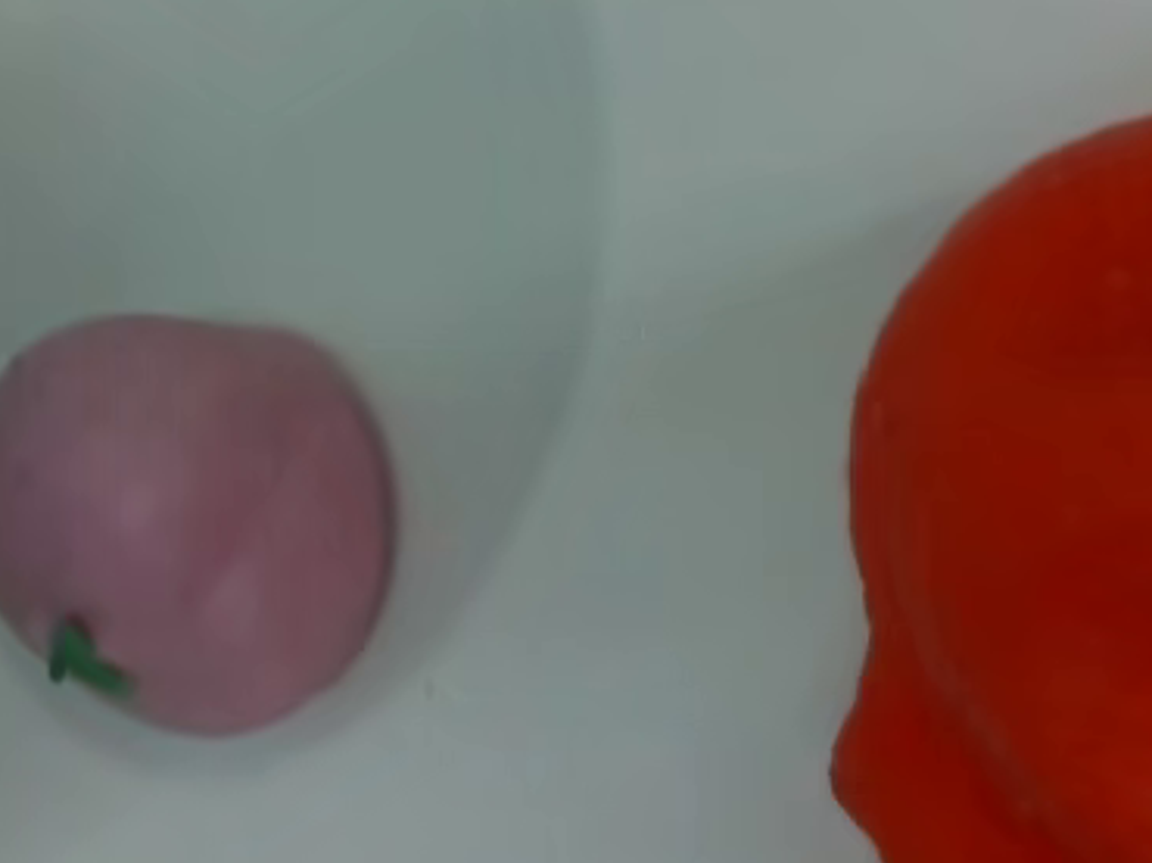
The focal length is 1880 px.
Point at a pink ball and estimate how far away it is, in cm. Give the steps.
Pixel: (169, 503)
Edge pixels: (147, 717), (193, 321)
Span in the image = sqrt((193 - 147)^2 + (717 - 321)^2) = 399 px
Real span ≈ 5.6 cm
Depth = focal length * real span / span in the image = 1880 * 5.6 / 399 = 26.4 cm
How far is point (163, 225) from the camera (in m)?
0.32
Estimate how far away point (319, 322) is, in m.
0.29
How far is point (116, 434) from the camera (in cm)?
25.4
